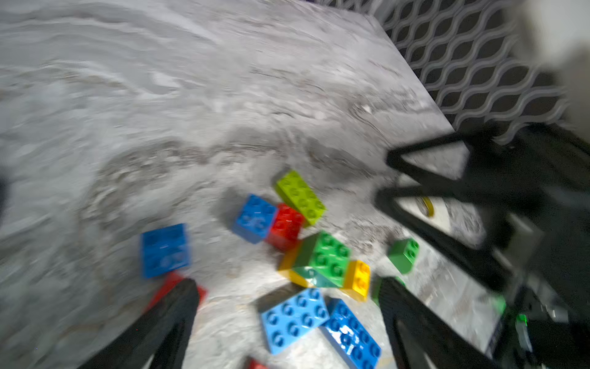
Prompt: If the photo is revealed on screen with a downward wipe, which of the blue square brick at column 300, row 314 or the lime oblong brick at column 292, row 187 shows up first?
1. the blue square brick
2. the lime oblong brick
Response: 2. the lime oblong brick

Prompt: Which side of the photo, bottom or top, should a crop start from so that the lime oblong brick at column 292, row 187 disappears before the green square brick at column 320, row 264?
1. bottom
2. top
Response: 2. top

